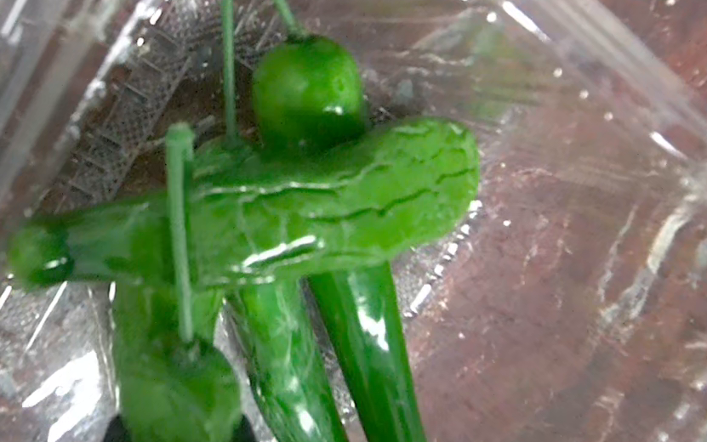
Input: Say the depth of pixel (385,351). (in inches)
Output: I'd estimate 5.4 in.
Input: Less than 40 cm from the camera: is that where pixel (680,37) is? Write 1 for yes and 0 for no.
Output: 1
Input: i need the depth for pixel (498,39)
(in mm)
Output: Roughly 149 mm from the viewpoint.
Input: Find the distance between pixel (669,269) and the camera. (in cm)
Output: About 20.5 cm from the camera.
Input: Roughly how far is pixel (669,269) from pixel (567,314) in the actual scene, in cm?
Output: Approximately 3.5 cm.
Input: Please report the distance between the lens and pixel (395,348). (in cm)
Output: It's 13.8 cm away.
